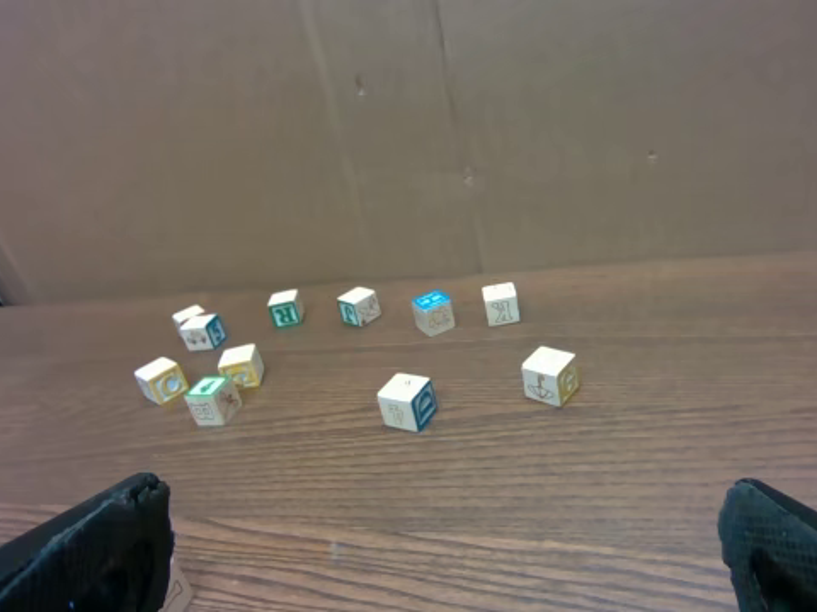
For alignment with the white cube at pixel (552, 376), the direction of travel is right.
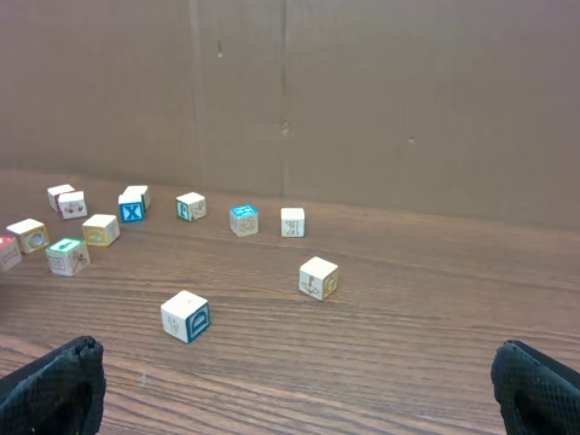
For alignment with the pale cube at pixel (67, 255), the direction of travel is left.
